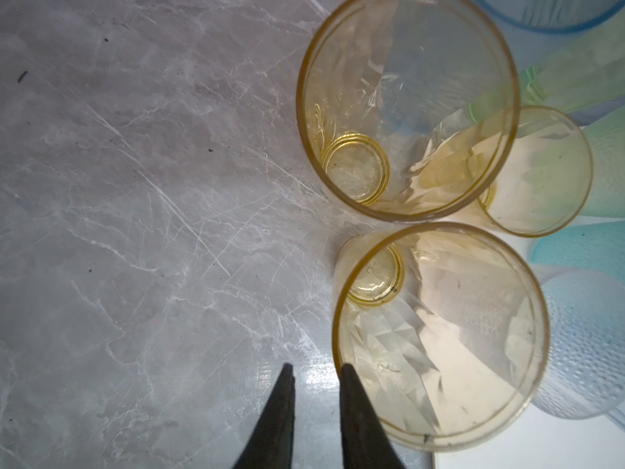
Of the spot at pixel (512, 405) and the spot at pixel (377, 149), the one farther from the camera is the spot at pixel (377, 149).
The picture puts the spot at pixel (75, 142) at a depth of 23.7 cm.
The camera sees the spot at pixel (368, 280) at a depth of 23.8 cm.
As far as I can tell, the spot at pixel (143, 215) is 23.9 cm from the camera.
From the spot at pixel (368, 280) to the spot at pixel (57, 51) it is 33.3 cm.
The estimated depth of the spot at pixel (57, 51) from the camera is 23.3 cm.
